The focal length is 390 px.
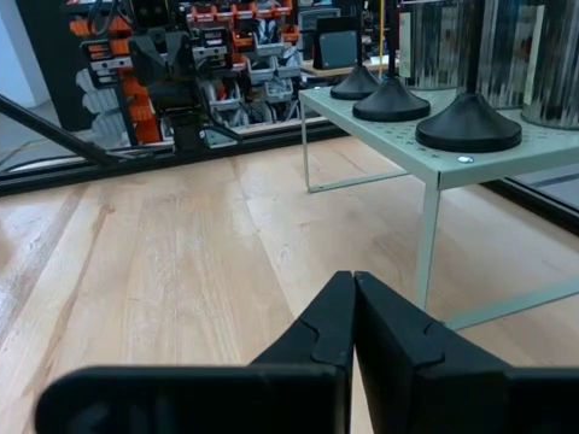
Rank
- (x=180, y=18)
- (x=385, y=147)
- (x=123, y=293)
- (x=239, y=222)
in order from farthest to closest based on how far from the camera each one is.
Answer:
(x=180, y=18) → (x=239, y=222) → (x=123, y=293) → (x=385, y=147)

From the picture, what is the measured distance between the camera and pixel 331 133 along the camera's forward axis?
761 millimetres

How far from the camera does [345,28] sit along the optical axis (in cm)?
219.8

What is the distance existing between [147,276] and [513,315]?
1.095ft

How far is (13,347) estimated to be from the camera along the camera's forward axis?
0.327 meters

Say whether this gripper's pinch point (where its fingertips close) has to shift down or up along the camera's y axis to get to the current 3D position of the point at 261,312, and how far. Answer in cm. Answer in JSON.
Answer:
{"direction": "down", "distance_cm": 6.1}

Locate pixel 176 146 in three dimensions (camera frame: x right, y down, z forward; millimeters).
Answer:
(-199, -125, 710)

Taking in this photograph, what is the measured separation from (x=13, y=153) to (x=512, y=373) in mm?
4017

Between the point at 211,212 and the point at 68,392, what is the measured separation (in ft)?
1.598

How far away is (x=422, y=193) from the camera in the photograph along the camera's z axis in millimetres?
503

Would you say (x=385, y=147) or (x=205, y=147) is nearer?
(x=385, y=147)

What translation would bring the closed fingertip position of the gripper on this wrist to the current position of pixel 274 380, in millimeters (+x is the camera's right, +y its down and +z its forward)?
(-19, -5, -73)

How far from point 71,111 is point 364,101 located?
3712mm

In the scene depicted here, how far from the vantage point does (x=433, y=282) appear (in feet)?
1.117

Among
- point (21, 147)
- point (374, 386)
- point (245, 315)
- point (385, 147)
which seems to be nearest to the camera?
point (374, 386)

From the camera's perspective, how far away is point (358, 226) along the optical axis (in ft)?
1.462

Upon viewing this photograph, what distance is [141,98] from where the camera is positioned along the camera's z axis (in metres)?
2.495

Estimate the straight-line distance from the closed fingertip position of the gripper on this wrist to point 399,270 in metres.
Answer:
0.271

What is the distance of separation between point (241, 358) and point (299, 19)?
95.86 inches

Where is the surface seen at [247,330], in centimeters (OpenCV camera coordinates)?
(-3.3, 9.1, 31.4)

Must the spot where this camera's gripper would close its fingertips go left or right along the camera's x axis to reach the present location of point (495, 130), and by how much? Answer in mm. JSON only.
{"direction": "right", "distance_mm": 108}

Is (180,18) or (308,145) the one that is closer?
(180,18)

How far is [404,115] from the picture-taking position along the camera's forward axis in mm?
312

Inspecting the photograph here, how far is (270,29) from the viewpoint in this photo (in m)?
2.160

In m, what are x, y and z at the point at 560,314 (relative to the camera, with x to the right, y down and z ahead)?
(0.210, 0.075, 0.288)

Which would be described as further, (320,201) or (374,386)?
(320,201)

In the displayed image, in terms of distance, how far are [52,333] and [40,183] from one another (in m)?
0.415
